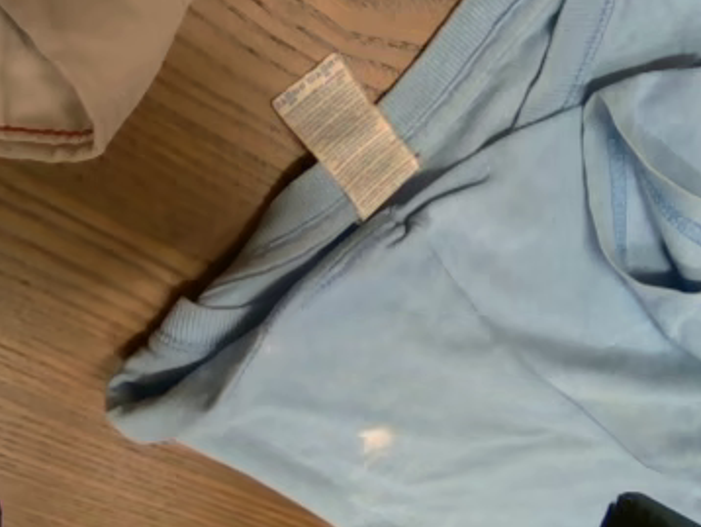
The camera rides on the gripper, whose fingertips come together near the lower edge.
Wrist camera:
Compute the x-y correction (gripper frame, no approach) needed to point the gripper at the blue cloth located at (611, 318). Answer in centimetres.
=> 12.4 centimetres right / 4.9 centimetres down
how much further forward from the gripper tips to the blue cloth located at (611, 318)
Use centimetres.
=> 15.2 centimetres
